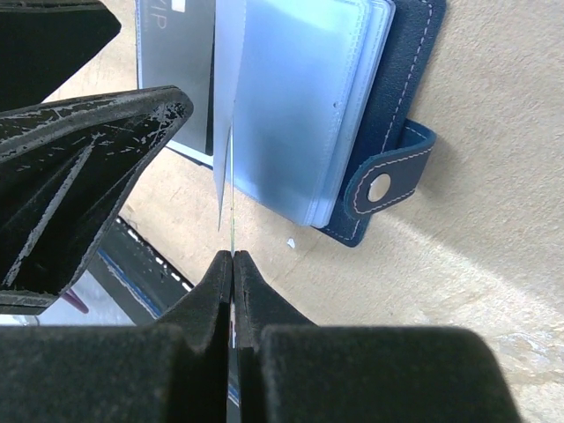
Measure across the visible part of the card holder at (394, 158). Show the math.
Physical size ≈ 2.7 cm
Edges: (364, 113), (434, 135)
Size in pixels = √((434 − 364)² + (135 − 113)²) = 73 px
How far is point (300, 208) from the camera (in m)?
0.176
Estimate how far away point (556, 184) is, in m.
0.119
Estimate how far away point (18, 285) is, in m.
0.114
